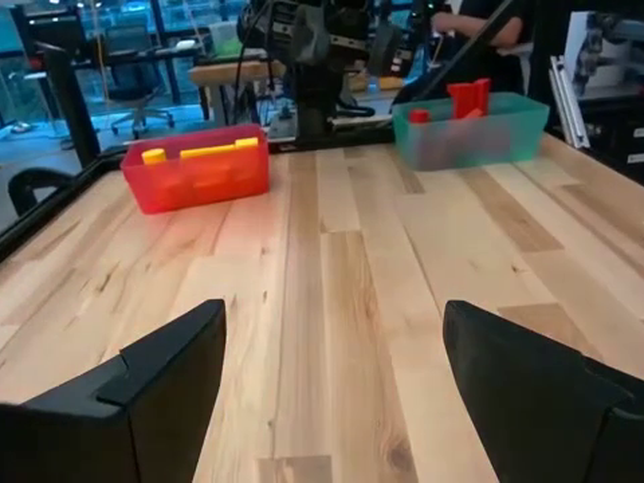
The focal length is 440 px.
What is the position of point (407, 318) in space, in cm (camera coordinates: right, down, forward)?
(5.7, 5.2, 29.5)

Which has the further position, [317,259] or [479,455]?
[317,259]

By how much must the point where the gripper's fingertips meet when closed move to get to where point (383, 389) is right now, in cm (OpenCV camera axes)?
(3.0, 6.4, 13.7)

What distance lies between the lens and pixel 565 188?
43.8 centimetres

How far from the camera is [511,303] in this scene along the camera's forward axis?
299 millimetres

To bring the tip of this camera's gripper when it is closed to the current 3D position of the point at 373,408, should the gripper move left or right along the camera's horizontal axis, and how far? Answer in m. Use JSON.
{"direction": "right", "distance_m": 0.023}

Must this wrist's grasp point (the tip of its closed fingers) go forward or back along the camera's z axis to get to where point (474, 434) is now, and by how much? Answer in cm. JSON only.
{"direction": "forward", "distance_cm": 10.9}

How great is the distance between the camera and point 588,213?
1.283 feet

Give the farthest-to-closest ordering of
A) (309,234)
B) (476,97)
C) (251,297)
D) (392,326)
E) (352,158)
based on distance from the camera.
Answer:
(476,97) → (352,158) → (309,234) → (251,297) → (392,326)

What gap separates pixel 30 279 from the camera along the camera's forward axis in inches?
14.73

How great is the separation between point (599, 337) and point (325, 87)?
0.53 meters

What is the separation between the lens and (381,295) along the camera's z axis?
31.8cm

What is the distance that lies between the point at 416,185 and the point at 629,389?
420 mm

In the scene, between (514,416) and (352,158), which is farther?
(352,158)

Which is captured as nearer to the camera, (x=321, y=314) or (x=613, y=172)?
(x=321, y=314)

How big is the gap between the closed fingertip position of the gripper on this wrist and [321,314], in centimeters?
19.8

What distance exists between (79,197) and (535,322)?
1.769ft

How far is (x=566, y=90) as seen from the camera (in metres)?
0.68

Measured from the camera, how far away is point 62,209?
533 mm

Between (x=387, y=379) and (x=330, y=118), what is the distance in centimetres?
52.7

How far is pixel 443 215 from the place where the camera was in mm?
412

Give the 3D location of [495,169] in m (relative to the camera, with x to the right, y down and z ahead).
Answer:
(0.194, -0.081, 0.498)

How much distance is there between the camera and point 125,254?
0.40m

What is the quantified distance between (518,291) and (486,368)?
0.800ft

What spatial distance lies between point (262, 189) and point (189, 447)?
44.0 centimetres

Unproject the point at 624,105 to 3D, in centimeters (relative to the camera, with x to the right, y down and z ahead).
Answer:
(48.9, -22.1, 72.6)

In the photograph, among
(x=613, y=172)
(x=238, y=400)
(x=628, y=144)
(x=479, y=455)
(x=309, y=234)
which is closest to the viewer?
(x=479, y=455)
